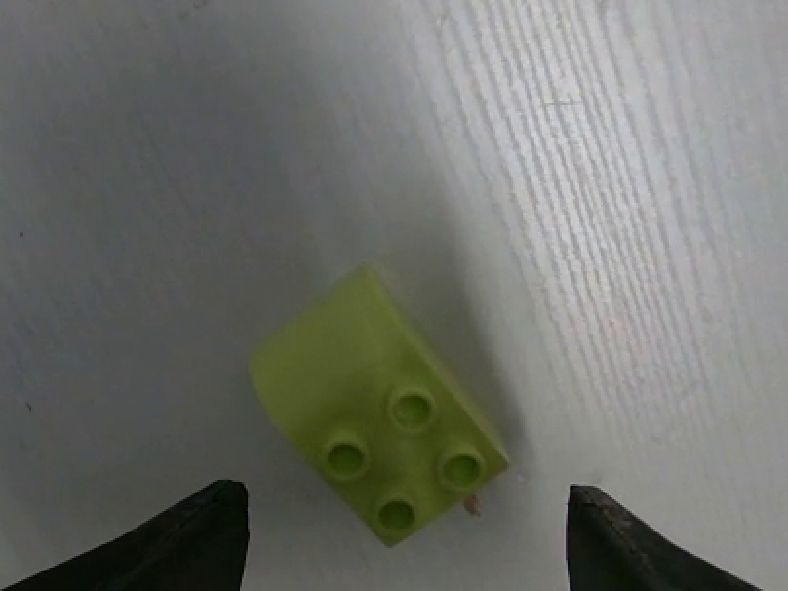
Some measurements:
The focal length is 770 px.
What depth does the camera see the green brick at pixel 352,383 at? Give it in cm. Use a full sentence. Measured from the camera, the green brick at pixel 352,383 is 14.7 cm away.
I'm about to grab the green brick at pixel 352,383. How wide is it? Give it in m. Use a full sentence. A grasp on the green brick at pixel 352,383 requires a jaw opening of about 0.032 m.
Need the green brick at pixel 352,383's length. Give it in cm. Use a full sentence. At full length, the green brick at pixel 352,383 measures close to 4.9 cm.
